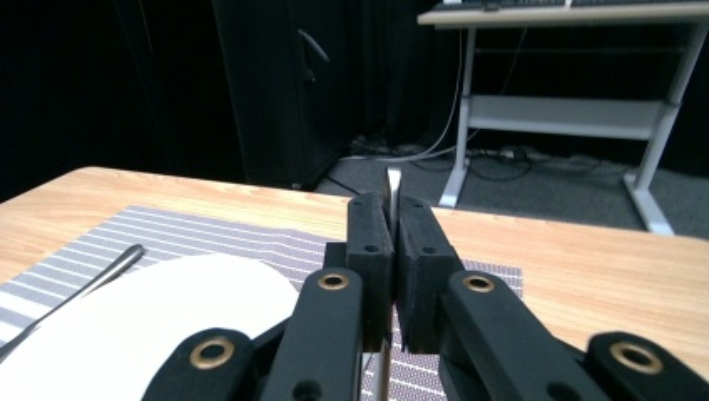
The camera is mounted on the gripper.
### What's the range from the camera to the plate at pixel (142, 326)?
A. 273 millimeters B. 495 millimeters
A

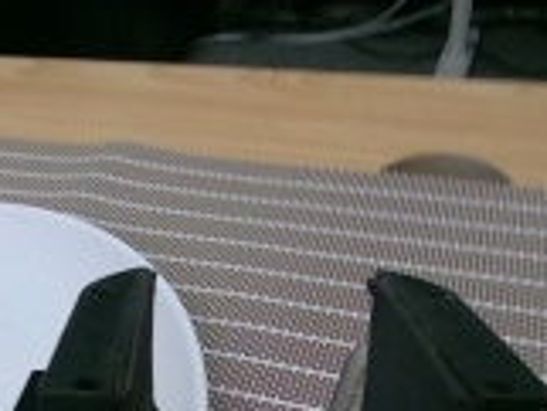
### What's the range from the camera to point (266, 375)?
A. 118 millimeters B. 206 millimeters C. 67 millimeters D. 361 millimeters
B

